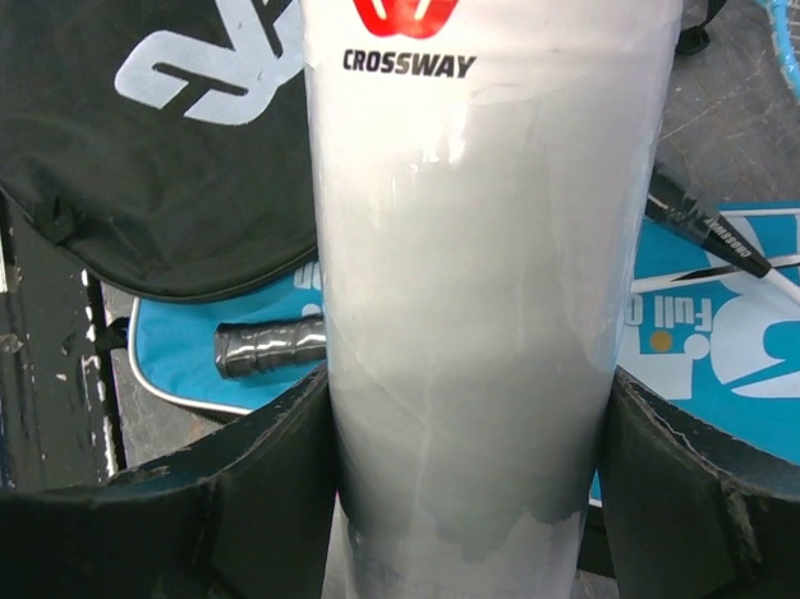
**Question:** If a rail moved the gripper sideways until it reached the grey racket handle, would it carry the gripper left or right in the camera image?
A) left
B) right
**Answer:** A

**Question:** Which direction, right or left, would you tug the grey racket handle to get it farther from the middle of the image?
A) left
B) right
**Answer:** A

